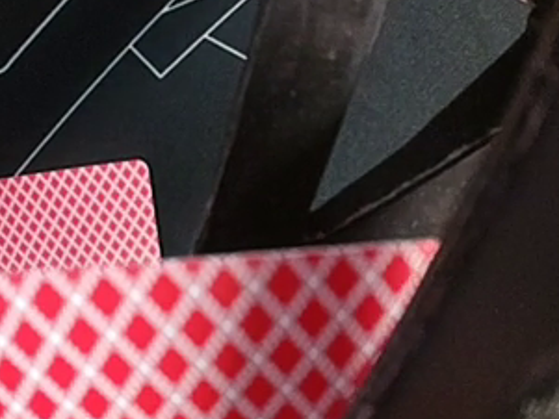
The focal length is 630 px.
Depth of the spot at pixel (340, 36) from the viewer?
Maybe 6.6 centimetres.
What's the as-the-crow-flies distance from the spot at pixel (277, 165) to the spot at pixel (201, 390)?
roughly 3.3 centimetres
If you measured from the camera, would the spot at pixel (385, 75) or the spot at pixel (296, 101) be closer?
The spot at pixel (296, 101) is nearer the lens.
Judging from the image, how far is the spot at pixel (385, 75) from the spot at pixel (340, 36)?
Estimated: 10.9 centimetres.
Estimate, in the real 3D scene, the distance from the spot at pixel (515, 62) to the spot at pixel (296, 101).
I get 3.8 centimetres.
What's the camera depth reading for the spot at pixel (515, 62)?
About 8.6 centimetres.
